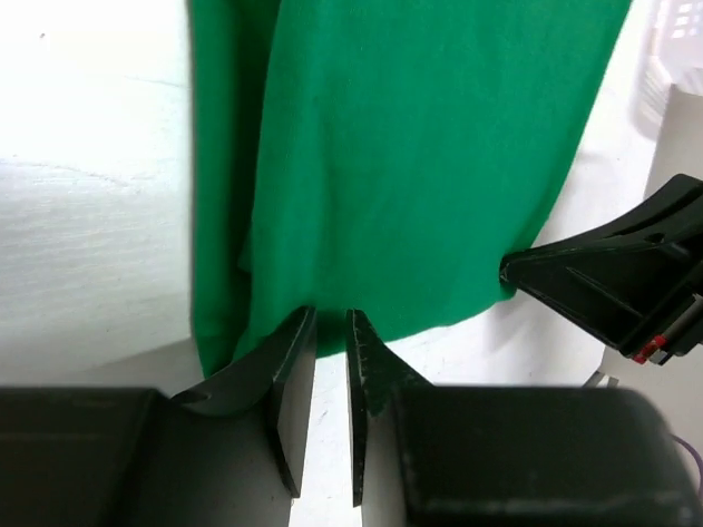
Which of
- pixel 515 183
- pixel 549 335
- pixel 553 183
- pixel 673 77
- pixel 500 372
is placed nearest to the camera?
pixel 515 183

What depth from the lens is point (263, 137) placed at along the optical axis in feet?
0.394

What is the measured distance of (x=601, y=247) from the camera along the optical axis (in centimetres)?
25.4

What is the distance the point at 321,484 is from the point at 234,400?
0.459 feet

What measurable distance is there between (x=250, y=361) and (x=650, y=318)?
247 mm

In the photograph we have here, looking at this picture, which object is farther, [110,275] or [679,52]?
[679,52]

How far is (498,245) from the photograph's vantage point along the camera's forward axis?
25.7 centimetres

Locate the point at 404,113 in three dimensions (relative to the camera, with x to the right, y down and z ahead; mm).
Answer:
(20, -55, 162)

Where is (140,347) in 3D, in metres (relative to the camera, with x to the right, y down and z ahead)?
(-0.055, 0.022, 0.113)

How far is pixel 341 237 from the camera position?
0.517 feet

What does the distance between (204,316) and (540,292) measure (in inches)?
8.42

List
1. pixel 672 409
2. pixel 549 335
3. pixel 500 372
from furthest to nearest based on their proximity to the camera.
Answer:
pixel 672 409
pixel 549 335
pixel 500 372

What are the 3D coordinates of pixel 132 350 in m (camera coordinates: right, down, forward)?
(-0.057, 0.022, 0.111)

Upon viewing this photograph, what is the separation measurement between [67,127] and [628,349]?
0.287 metres

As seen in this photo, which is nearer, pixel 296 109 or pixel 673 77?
pixel 296 109

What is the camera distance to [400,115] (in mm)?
160

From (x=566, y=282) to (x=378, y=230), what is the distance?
0.152 m

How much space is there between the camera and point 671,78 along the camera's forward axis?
1.638ft

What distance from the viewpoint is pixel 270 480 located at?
0.073 meters

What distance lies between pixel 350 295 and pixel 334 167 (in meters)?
0.051

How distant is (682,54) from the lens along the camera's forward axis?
0.408 meters

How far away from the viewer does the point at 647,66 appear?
43.3 centimetres

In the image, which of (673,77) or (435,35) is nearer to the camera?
(435,35)
